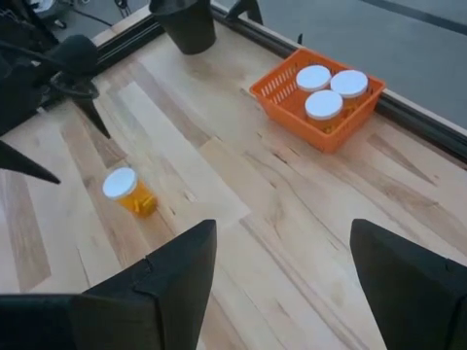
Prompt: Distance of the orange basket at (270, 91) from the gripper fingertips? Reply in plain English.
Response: It measures 39.2 cm.

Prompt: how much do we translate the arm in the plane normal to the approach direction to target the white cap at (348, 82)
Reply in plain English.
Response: The offset is 10.8 cm right and 2.8 cm up.

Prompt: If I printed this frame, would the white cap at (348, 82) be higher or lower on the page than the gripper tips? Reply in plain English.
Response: In the frame, the white cap at (348, 82) appears higher than the gripper tips.

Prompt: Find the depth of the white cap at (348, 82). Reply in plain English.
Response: It's roughly 39.5 cm from the lens.

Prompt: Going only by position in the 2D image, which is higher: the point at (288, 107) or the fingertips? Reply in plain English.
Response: The point at (288, 107) is higher in the 2D image.

